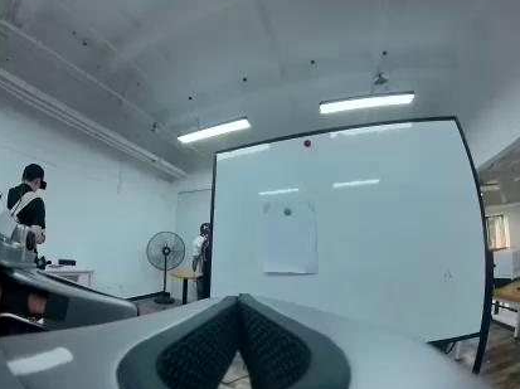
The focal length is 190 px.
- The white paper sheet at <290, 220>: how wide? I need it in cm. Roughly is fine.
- 21 centimeters.
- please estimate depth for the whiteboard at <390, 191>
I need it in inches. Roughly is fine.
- 23 inches.
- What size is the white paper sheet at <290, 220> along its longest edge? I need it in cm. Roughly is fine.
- 29 centimeters.
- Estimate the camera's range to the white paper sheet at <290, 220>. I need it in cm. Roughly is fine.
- 74 centimeters.
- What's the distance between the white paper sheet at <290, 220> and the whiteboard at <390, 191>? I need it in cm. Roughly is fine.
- 40 centimeters.
